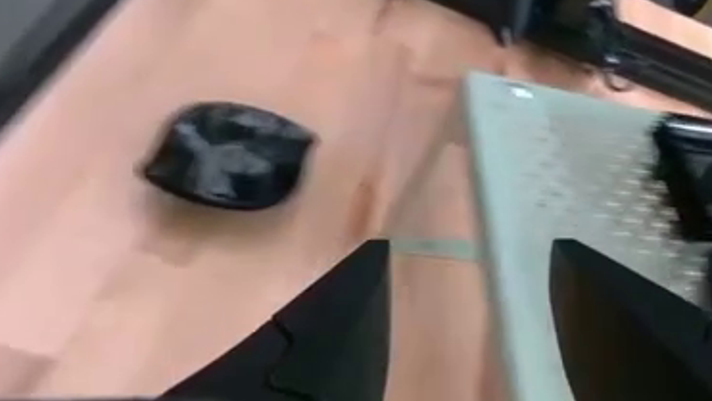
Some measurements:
### The surface at column 27, row 164 is how far from the surface at column 605, row 47 in millimeters? Leave out the unit.
494

### Between the surface at column 605, row 47 and the surface at column 27, row 164, what's closest to the camera?
surface at column 27, row 164

### Which is closest to the camera between the surface at column 302, row 64 and the surface at column 567, row 394?
surface at column 567, row 394

### What is the distance between the camera and the surface at column 283, row 273 in millimeters? Leave out the unit.
383

